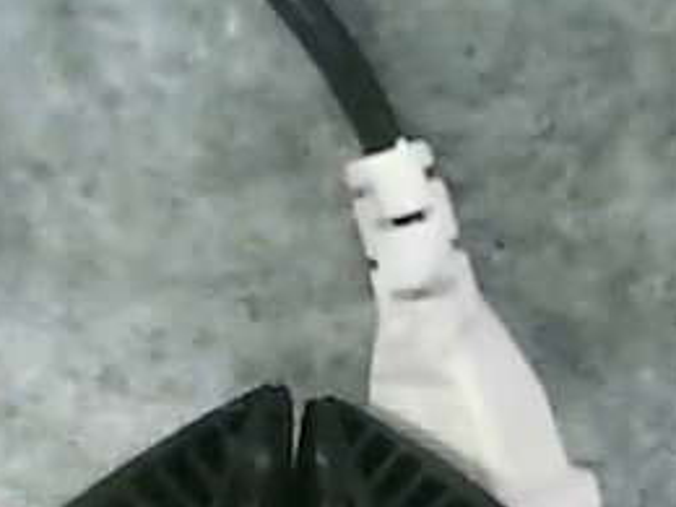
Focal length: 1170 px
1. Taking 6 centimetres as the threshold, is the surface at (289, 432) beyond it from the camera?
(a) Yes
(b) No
a
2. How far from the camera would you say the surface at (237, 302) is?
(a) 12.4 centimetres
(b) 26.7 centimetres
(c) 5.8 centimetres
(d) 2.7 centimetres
a
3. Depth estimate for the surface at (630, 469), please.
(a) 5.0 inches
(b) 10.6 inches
a
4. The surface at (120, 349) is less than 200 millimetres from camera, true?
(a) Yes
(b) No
a
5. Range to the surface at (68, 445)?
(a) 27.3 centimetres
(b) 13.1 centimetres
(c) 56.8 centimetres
b
